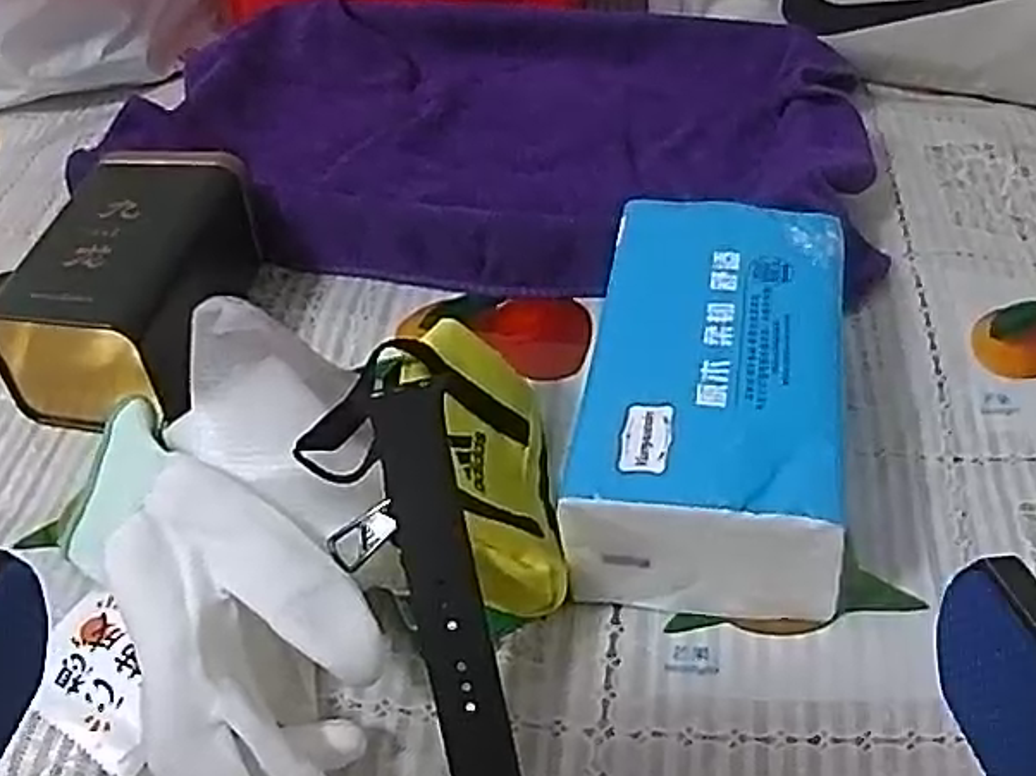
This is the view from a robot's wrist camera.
If you covered the half of the photo that does show the blue tissue pack, which half would stay visible, right or left?
Answer:
Left.
If each half of the frame held a separate inventory, which half's inventory, left or right, would be missing the blue tissue pack?
Answer:
Left.
